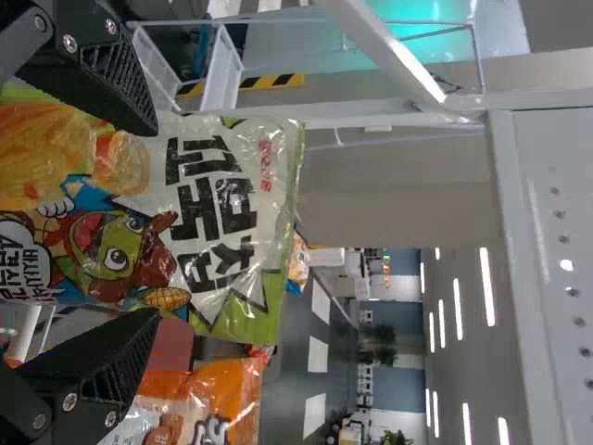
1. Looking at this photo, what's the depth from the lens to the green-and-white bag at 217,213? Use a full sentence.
The distance between the lens and the green-and-white bag at 217,213 is 23.8 cm.
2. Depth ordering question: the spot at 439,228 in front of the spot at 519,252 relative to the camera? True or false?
false
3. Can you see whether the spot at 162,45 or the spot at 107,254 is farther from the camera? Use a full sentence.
Between the spot at 162,45 and the spot at 107,254, the greater distance from the camera belongs to the spot at 162,45.
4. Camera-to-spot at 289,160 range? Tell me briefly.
The spot at 289,160 is at a depth of 27.3 cm.
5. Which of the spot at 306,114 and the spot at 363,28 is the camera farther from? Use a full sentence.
From the camera's viewpoint, the farther of the spot at 306,114 and the spot at 363,28 is the spot at 306,114.
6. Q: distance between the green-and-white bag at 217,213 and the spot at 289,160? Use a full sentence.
distance from the green-and-white bag at 217,213 to the spot at 289,160 is roughly 7.0 cm
